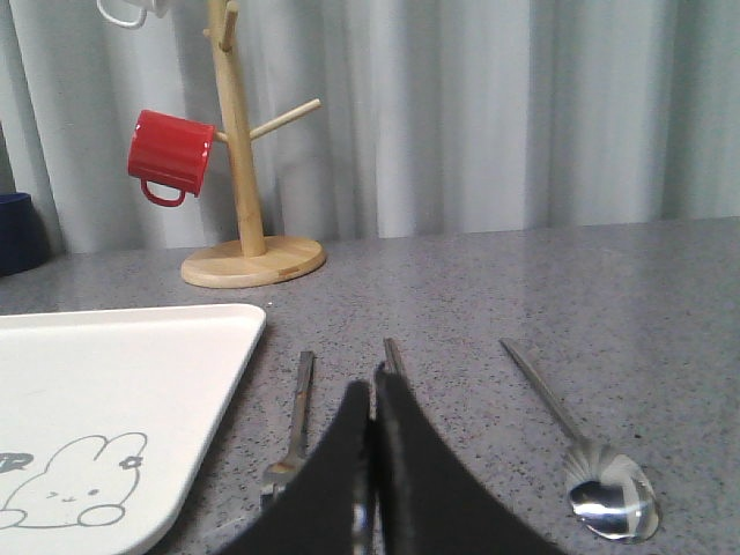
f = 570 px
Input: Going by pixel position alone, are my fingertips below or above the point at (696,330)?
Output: below
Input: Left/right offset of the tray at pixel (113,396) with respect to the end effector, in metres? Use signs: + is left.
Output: +0.163
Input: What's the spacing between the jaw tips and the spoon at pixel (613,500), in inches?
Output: 6.8
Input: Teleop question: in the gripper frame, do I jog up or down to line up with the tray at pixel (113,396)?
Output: down
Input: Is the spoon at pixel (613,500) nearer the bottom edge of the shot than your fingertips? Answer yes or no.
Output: yes
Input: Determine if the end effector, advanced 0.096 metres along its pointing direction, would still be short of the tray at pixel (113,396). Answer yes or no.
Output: yes
